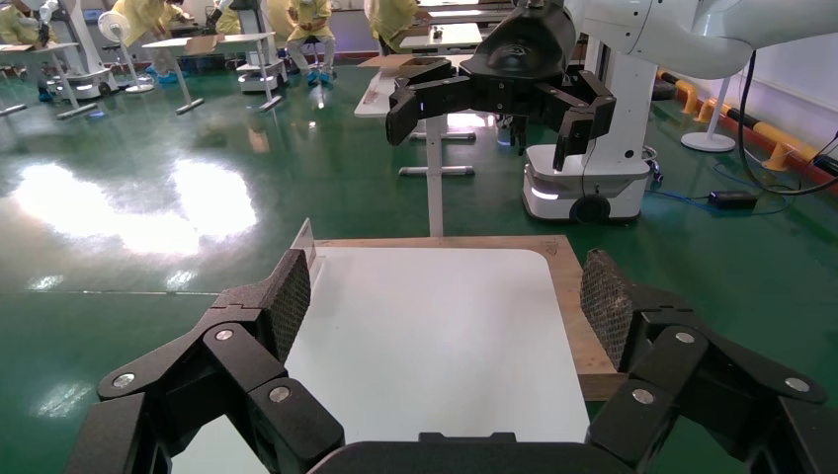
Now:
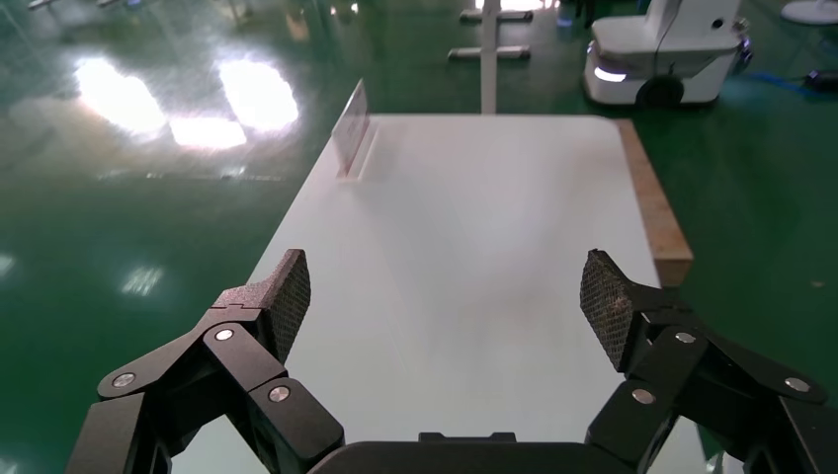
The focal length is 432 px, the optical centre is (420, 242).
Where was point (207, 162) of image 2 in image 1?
[151, 277]
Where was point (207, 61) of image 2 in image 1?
[164, 174]
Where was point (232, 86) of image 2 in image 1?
[188, 198]
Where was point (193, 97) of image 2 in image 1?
[145, 209]
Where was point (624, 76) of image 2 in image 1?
[556, 195]
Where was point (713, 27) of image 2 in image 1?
[626, 156]
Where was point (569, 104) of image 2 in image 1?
[512, 218]
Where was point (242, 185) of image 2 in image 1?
[187, 301]
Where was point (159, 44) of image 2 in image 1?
[118, 156]
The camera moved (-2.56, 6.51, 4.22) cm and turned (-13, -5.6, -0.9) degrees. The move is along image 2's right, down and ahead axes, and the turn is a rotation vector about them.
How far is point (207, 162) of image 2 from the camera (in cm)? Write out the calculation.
Same point in image 1: (151, 277)
Lens distortion: small
Corrected for the turn = (151, 277) rotated by (13, 5.6, 0.9) degrees = (205, 175)
Disparity in y = 175 − 162 = 13 px
Pixels from centre = 175 − 242 = -67 px
Depth = (focal length × move down − pixels from centre × move ahead) ÷ disparity = (432 × 6.51 − (-67) × 4.22) ÷ 13 = (2812.32 − (-282.74)) ÷ 13 = 3095.06 ÷ 13 = 238.1 cm
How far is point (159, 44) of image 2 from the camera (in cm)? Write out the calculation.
Same point in image 1: (118, 156)
Lens distortion: small
Corrected for the turn = (118, 156) rotated by (13, 5.6, 0.9) degrees = (160, 52)
Disparity in y = 52 − 44 = 8 px, too small to triangulate
Depth by eye ≈ 356.2 cm
